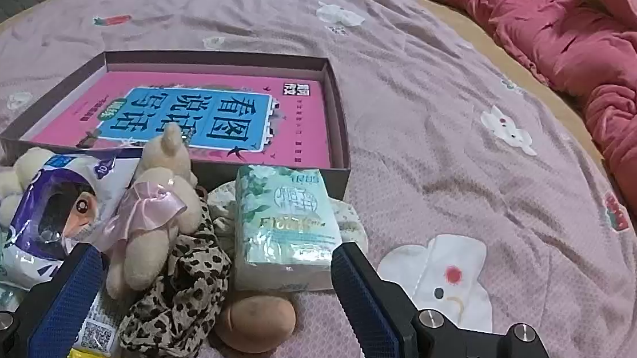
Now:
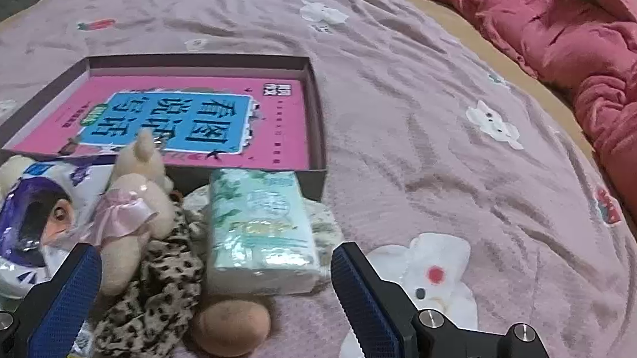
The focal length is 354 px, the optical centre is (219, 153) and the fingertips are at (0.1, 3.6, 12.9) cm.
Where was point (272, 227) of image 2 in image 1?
[301, 224]
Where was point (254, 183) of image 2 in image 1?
[282, 180]
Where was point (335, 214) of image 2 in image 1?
[358, 213]
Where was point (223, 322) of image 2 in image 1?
[250, 318]
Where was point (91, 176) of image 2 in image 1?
[115, 169]
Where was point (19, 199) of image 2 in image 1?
[40, 191]
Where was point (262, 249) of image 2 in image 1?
[292, 244]
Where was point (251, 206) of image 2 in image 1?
[280, 202]
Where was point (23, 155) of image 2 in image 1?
[42, 147]
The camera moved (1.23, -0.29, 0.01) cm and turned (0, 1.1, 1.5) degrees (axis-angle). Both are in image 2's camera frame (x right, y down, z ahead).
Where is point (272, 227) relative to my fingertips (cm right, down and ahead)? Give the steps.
In image 1: (301, 224)
Lens distortion: small
Without the rotation = (301, 224) rotated by (0, -1.1, -1.5) degrees = (296, 222)
Shift in x = 296 - 272 = 24 px
Pixels from centre = 296 - 219 = 77 px
Depth = (focal length * move right - pixels from centre * move ahead) / shift = (354 * 1.23 - 77 * 0.01) / 24 = (435.42 - 0.77) / 24 = 434.65 / 24 = 18.1 cm
Right of the camera = (x - centre x) * depth / focal length = (272 - 219) * 18.1 / 354 = 2.7 cm
Down from the camera = (y - centre y) * depth / focal length = (227 - 153) * 18.1 / 354 = 3.8 cm
From the fingertips = (right, down, depth) - fingertips = (2.7, 3.8, 18.1) - (0.1, 3.6, 12.9) = (2.6, 0.2, 5.2) cm
Is that point where the fingertips would close? no
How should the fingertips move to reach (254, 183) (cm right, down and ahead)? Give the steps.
In image 1: (282, 180)
Lens distortion: small
Without the rotation = (282, 180) rotated by (0, -1.1, -1.5) degrees = (276, 178)
Shift in x = 276 - 254 = 22 px
Pixels from centre = 276 - 219 = 57 px
Depth = (focal length * move right - pixels from centre * move ahead) / shift = (354 * 1.23 - 57 * 0.01) / 22 = (435.42 - 0.57) / 22 = 434.85 / 22 = 19.8 cm
Right of the camera = (x - centre x) * depth / focal length = (254 - 219) * 19.8 / 354 = 2.0 cm
Down from the camera = (y - centre y) * depth / focal length = (183 - 153) * 19.8 / 354 = 1.7 cm
From the fingertips = (right, down, depth) - fingertips = (2.0, 1.7, 19.8) - (0.1, 3.6, 12.9) = (1.9, -1.9, 6.9) cm
Is that point where the fingertips would close? no
